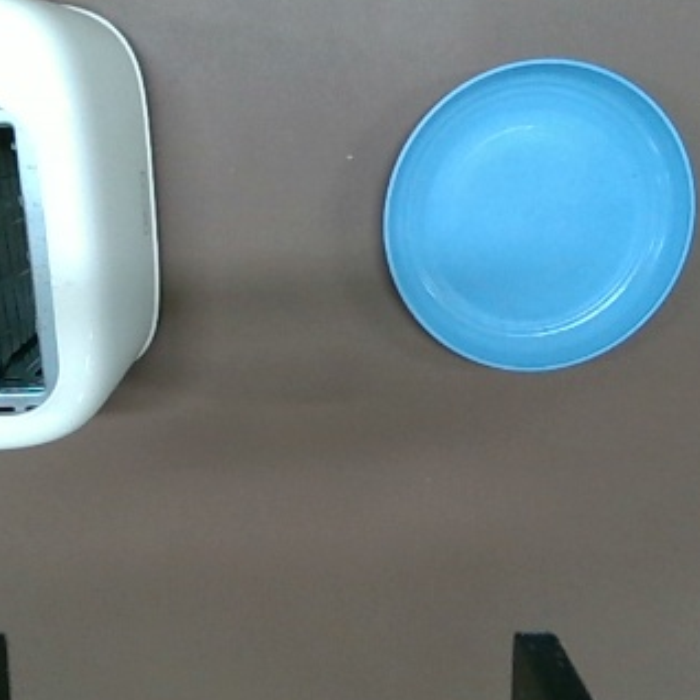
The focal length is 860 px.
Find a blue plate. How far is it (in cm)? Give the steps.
Location: (542, 197)
Edges: (425, 329), (653, 101)
Span in the image = √((653 − 425)² + (329 − 101)²) = 322 px
Physical span ≈ 19.9 cm
Distance from the camera = focal length × physical span / span in the image = 860 × 19.9 / 322 = 53.1 cm
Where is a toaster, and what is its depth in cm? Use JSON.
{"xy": [5, 86], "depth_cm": 38.2}
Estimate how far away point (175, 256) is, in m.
0.566
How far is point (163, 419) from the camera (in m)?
0.596
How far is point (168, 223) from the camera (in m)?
0.560
